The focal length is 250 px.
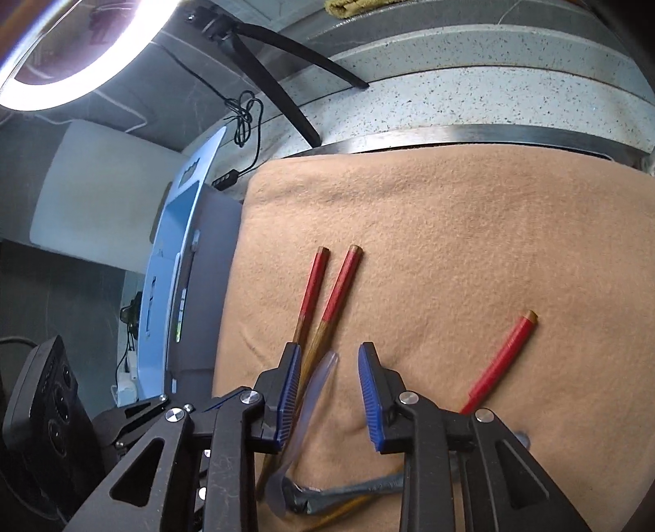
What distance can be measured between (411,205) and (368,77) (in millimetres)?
209

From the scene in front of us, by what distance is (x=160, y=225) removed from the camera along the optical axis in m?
0.307

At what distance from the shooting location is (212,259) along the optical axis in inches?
8.74

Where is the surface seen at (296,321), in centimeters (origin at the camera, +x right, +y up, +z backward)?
(-2.2, -2.4, -16.7)

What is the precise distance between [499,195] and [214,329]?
25.3 centimetres

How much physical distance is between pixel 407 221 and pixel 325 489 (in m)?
0.177

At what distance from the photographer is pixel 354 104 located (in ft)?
0.759

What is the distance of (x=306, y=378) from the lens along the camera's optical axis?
150mm

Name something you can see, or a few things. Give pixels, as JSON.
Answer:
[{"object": "ring light", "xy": [82, 49]}]

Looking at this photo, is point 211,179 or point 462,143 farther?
point 211,179

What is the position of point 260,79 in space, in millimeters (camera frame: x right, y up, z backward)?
(-66, 197, -176)

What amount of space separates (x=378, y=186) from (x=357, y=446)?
15.7 centimetres

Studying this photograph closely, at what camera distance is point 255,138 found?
0.335 m

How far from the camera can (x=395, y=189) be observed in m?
0.140

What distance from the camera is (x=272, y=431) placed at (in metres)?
0.067

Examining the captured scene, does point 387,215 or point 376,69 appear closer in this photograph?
point 387,215

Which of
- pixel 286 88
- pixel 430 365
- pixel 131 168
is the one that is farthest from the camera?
pixel 131 168

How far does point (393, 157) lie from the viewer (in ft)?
0.465
